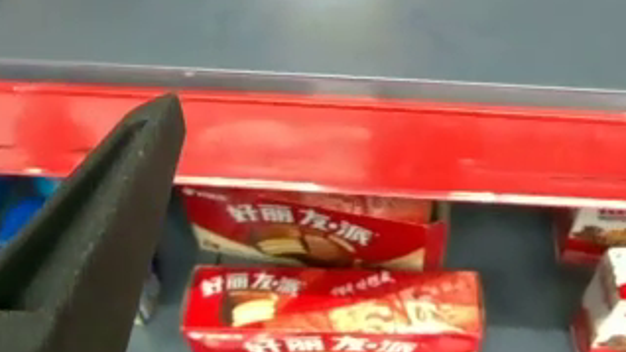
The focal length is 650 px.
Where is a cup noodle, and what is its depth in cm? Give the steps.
Position in the image: (284, 325)
Opposite edges: (182, 324), (481, 329)
Span in pixels = √((481 - 182)² + (329 - 324)²) = 299 px
Real span ≈ 24.1 cm
Distance from the camera = focal length × real span / span in pixels = 650 × 24.1 / 299 = 52.4 cm
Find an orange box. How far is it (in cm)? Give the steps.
Position in the image: (294, 229)
Opposite edges: (191, 222), (445, 238)
Span in pixels = √((445 - 191)² + (238 - 222)²) = 255 px
Real span ≈ 25.3 cm
Distance from the camera = focal length × real span / span in pixels = 650 × 25.3 / 255 = 64.5 cm
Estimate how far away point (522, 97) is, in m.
0.269
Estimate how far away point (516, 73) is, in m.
0.272
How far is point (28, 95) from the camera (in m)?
0.266
